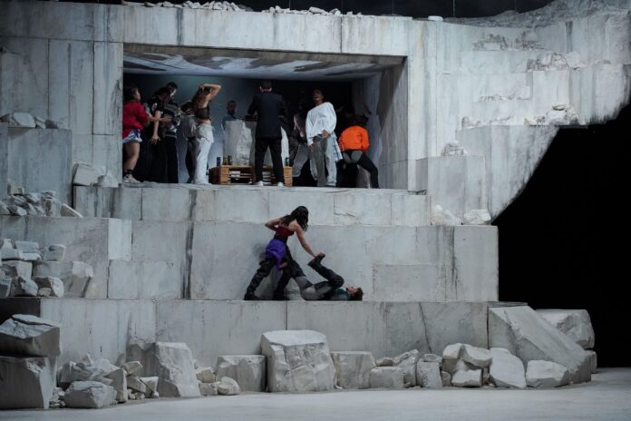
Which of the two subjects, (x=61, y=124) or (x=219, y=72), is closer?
(x=61, y=124)

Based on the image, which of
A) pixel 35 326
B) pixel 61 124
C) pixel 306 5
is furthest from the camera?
pixel 306 5

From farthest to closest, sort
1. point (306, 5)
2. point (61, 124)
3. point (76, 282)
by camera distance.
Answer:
point (306, 5)
point (61, 124)
point (76, 282)

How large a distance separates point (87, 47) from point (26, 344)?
7144mm

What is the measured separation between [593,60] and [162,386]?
9112mm

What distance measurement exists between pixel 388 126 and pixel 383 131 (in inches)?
9.2

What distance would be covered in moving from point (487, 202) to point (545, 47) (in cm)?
307

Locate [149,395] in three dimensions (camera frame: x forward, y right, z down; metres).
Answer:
(12.40, -1.73, 1.91)

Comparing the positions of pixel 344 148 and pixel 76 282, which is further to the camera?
pixel 344 148

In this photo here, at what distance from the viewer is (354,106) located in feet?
70.0

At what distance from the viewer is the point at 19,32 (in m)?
17.0

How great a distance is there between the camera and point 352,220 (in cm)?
1700

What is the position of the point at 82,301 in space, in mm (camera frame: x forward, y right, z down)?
(12570, -2455, 958)

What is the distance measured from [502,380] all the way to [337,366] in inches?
75.5

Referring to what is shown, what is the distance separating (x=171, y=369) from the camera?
41.2 feet

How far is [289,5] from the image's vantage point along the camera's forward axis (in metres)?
19.7

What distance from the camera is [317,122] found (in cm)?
1853

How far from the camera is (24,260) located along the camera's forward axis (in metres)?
13.1

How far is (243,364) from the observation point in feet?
43.8

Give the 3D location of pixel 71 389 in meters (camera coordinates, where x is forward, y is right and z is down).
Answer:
(11.27, -2.30, 1.69)

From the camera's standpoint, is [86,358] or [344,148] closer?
[86,358]

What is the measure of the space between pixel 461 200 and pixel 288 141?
4095 millimetres

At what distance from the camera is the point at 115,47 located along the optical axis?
17422 mm
